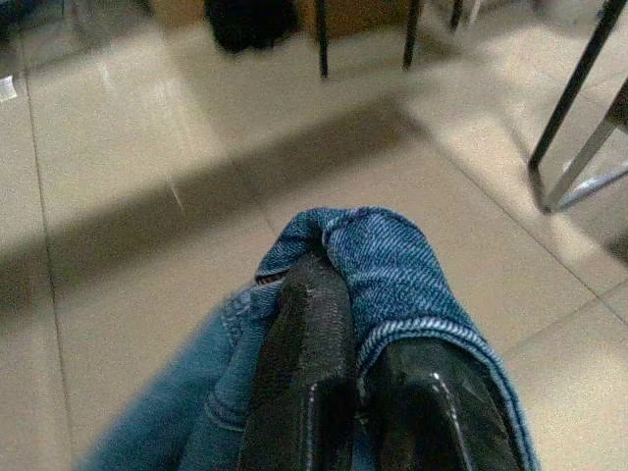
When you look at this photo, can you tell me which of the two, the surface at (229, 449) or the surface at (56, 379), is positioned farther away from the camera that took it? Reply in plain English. The surface at (56, 379), I'd say.
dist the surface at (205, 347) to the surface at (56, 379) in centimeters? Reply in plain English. Approximately 93.2 centimetres.
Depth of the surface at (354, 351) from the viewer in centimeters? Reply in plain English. Its depth is about 6.2 centimetres.
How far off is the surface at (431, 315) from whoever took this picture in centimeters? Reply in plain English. Around 6.4 centimetres.
